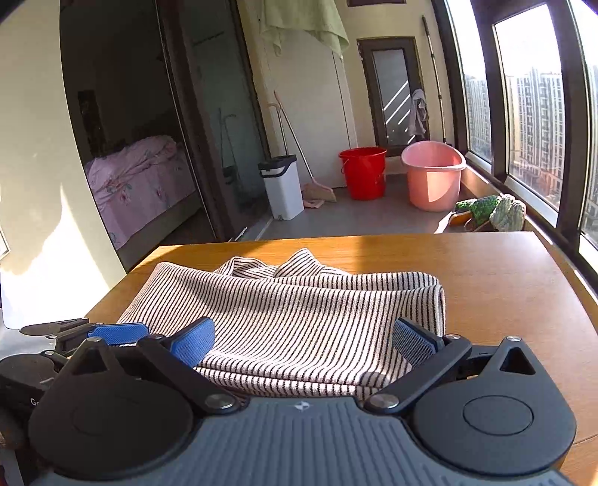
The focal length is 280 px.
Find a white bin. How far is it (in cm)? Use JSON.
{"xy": [279, 172], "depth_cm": 167.1}
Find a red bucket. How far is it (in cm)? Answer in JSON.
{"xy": [364, 164], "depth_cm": 177.0}
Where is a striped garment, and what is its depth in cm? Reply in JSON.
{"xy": [302, 328], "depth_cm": 21.3}
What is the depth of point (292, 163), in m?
1.761
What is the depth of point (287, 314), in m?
0.224
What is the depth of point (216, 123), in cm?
181.7
